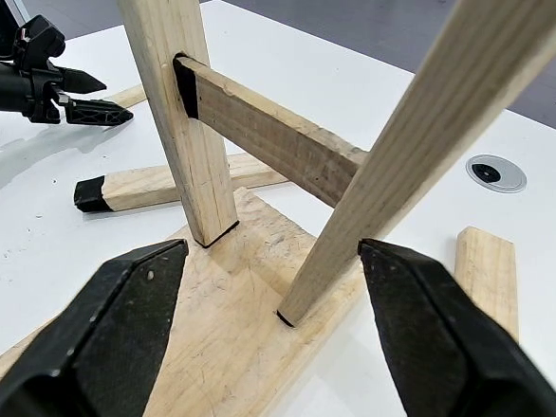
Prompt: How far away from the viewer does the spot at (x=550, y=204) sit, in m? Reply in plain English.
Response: 0.279 m from the camera.

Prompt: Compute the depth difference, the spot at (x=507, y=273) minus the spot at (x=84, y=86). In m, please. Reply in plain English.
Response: Approximately -0.173 m.

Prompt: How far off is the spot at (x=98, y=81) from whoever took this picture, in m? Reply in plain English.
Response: Approximately 0.402 m.

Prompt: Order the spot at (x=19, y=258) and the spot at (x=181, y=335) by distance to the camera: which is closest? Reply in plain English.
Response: The spot at (x=181, y=335).

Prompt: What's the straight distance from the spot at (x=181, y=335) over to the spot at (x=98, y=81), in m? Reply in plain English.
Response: The distance is about 0.385 m.

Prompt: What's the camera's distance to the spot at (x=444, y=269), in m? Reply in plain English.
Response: Looks like 0.066 m.

